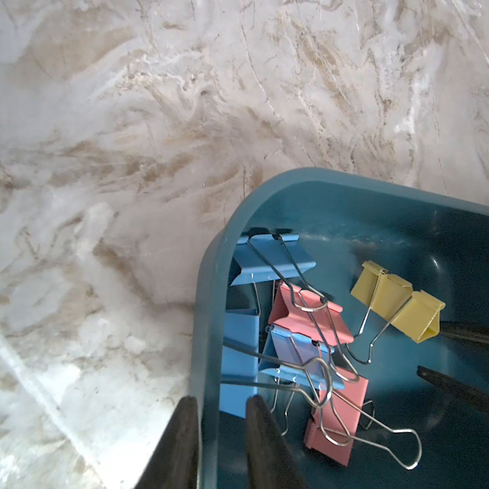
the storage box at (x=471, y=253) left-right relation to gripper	right
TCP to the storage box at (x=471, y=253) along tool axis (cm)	12.0
